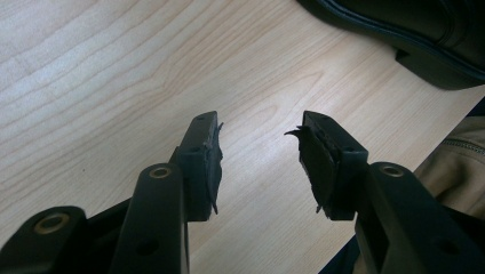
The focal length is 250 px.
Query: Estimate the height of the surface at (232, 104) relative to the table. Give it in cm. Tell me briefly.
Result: Measured up from the table, the surface at (232, 104) is at 0.0 centimetres.
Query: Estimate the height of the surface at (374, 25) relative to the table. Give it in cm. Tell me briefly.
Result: Measured up from the table, the surface at (374, 25) is at 2.2 centimetres.
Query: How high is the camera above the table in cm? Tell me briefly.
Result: The camera is 17.0 centimetres above the table.
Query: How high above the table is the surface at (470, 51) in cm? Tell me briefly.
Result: Relative to the table, the height of the surface at (470, 51) is 4.7 centimetres.
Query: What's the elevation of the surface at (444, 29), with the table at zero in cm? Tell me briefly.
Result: The surface at (444, 29) is 4.8 centimetres above the table.
